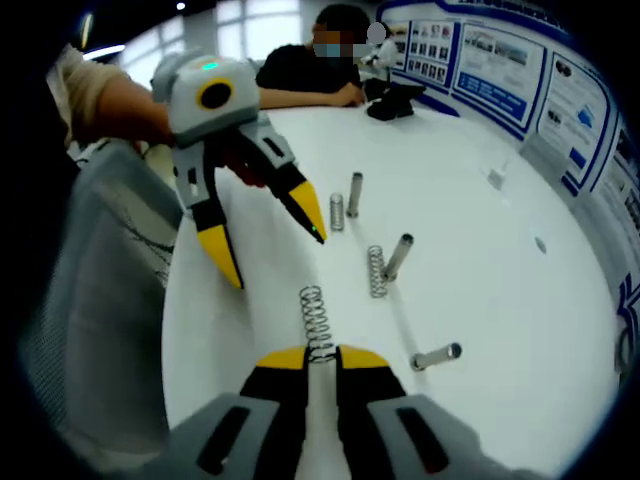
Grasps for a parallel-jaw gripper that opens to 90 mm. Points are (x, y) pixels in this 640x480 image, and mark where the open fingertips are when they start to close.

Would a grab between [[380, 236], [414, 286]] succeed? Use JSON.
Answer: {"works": true}

